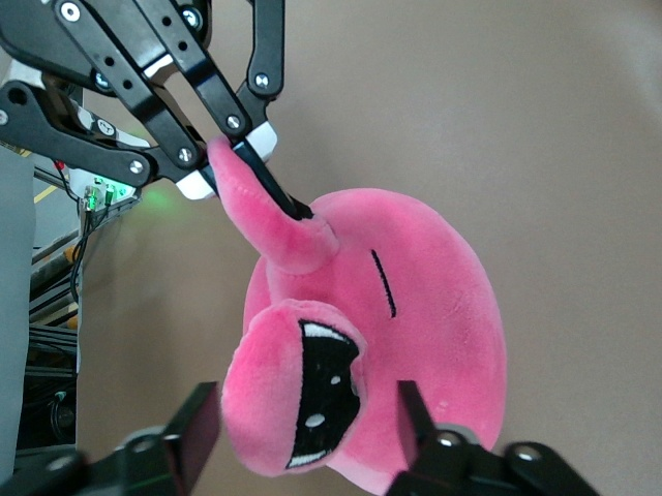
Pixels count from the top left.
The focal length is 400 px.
Q1. Let me know whether the spot at pixel column 537, row 423 is farther from the camera than 14 inches. (Y/N)
A1. Y.

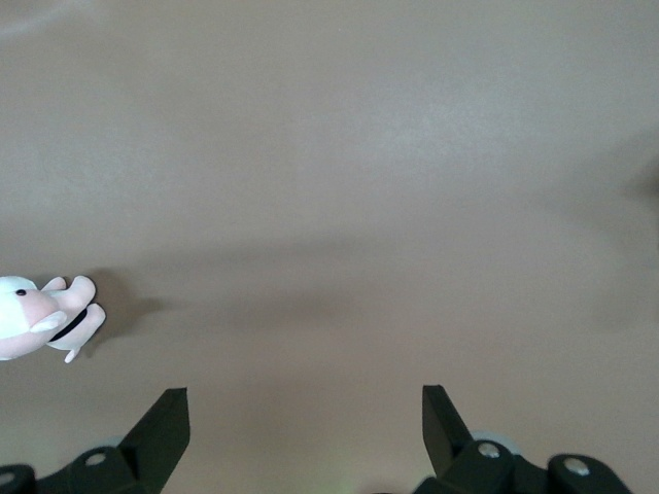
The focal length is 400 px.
Q2. Let me know whether the spot at pixel column 32, row 170 is farther from the camera than 55 inches. (Y/N)
A2. N.

